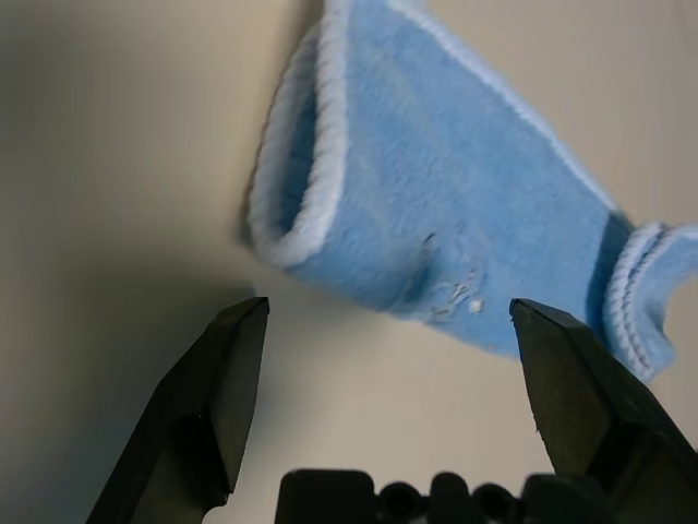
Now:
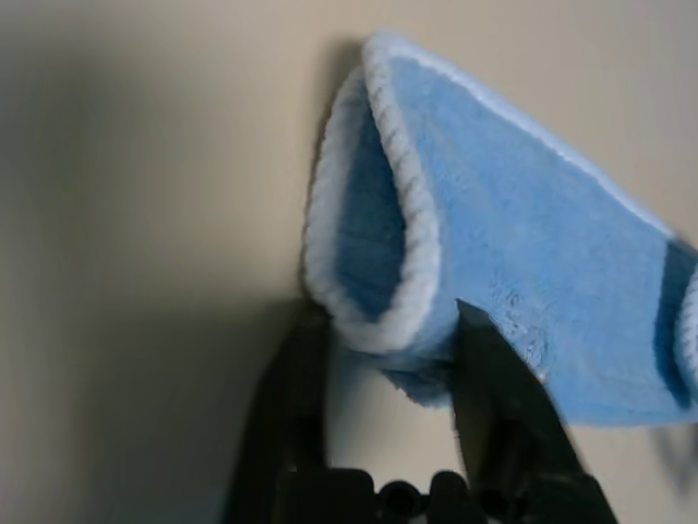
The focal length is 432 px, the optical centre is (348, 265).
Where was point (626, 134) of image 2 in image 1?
[584, 109]
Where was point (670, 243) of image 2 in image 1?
[611, 214]
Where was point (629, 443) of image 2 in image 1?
hidden
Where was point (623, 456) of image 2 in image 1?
hidden
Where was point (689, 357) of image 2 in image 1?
[615, 314]
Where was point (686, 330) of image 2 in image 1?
[614, 290]
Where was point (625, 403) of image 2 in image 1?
hidden
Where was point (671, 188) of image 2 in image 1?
[620, 167]
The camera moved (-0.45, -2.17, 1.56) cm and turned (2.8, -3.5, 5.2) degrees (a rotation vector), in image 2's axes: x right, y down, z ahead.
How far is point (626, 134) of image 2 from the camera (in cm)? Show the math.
In image 1: (584, 109)
Lens distortion: small
Without the rotation = (584, 109) rotated by (-2.8, 3.5, -5.2) degrees = (600, 105)
Parallax in y = 105 - 134 = -29 px
Pixels from centre = 105 - 265 = -160 px
Depth = (focal length * move down - pixels from centre * move ahead) / parallax = (432 * (-2.17) - (-160) * 1.56) / (-29) = (-937.44 - (-249.6)) / (-29) = -687.84 / (-29) = 23.7 cm
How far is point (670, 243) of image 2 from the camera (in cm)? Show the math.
In image 1: (611, 214)
Lens distortion: small
Without the rotation = (611, 214) rotated by (-2.8, 3.5, -5.2) degrees = (642, 208)
Parallax in y = 208 - 243 = -35 px
Pixels from centre = 208 - 265 = -57 px
Depth = (focal length * move down - pixels from centre * move ahead) / parallax = (432 * (-2.17) - (-57) * 1.56) / (-35) = (-937.44 - (-88.92)) / (-35) = -848.52 / (-35) = 24.2 cm
